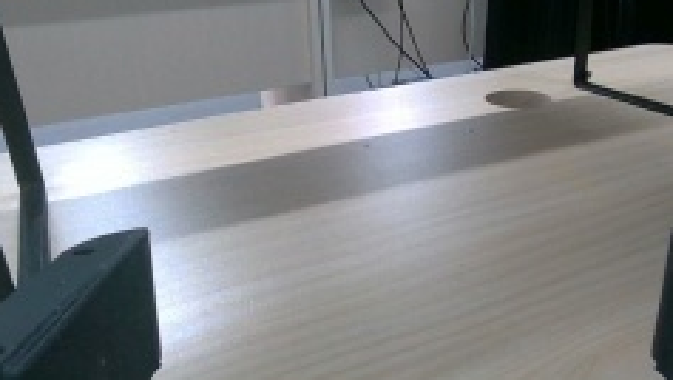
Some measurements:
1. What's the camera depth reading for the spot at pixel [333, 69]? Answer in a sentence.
I'd say 155.6 cm.
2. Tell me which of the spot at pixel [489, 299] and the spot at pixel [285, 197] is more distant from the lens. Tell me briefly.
Looks like the spot at pixel [285, 197].
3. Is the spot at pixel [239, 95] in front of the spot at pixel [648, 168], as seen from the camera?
No.
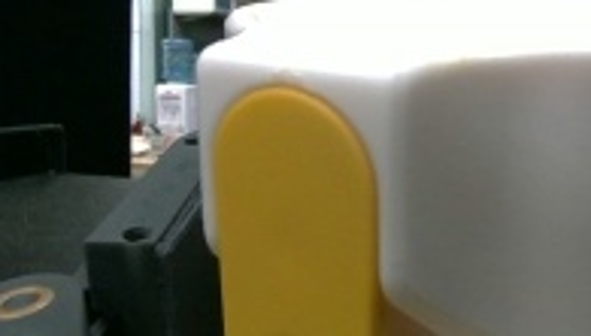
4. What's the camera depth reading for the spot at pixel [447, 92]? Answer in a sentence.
I'd say 5.7 cm.
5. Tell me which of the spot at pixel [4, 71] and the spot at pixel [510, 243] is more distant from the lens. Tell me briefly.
Looks like the spot at pixel [4, 71].
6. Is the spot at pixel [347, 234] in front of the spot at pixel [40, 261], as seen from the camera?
Yes.
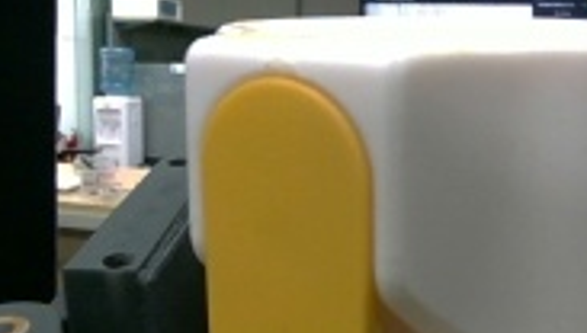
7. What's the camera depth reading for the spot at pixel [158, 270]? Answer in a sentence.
I'd say 7.6 cm.
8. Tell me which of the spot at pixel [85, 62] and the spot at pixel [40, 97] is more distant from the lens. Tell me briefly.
Looks like the spot at pixel [85, 62].
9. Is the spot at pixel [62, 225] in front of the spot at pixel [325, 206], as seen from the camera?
No.
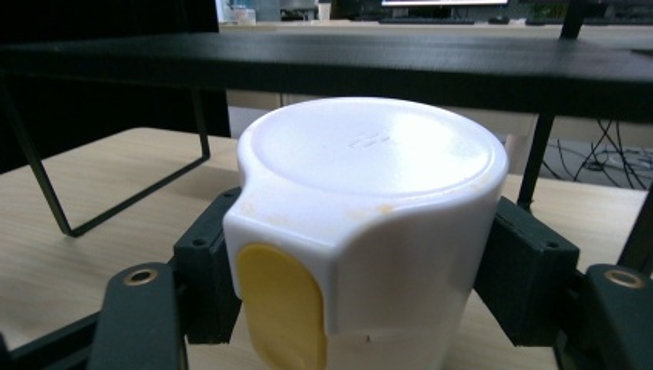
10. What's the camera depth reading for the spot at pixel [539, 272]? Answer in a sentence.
I'd say 7.3 cm.
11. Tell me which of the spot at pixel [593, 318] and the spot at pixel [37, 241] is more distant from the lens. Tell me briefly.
Looks like the spot at pixel [37, 241].
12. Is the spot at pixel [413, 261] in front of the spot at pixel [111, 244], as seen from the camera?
Yes.
